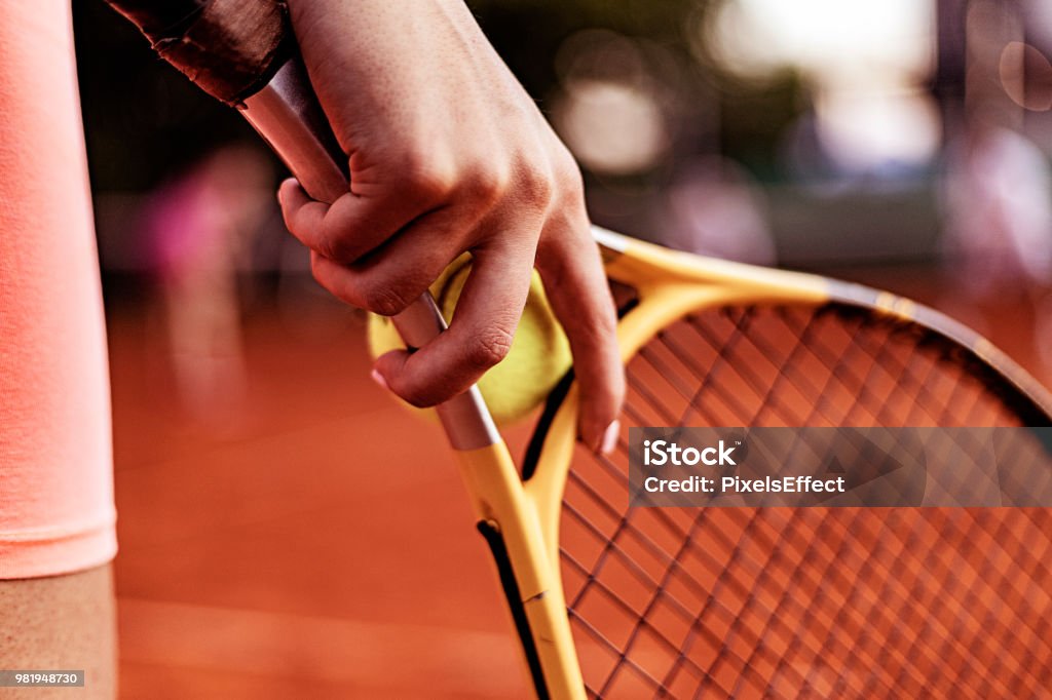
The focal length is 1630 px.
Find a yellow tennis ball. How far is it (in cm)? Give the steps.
Pixel: (522, 358)
Edge pixels: (370, 314), (564, 374)
Span in the image = √((564 - 370)² + (374 - 314)²) = 203 px
Real span ≈ 6.6 cm
Depth = focal length × real span / span in the image = 1630 × 6.6 / 203 = 53.0 cm
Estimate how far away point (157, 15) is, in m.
0.414
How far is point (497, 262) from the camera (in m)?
0.438
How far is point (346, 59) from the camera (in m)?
0.417
